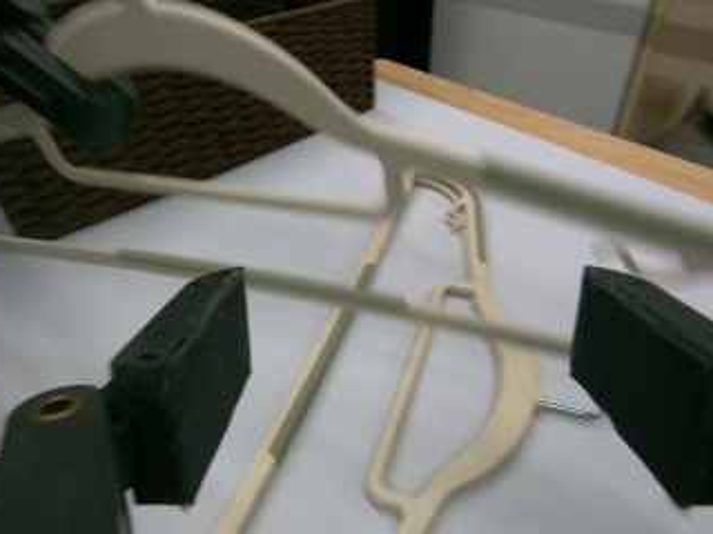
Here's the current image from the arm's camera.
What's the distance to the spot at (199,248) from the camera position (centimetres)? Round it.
around 38 centimeters
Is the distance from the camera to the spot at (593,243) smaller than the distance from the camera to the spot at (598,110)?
yes
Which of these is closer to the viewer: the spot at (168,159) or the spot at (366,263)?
the spot at (366,263)
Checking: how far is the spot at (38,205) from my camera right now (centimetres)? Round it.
around 38 centimeters
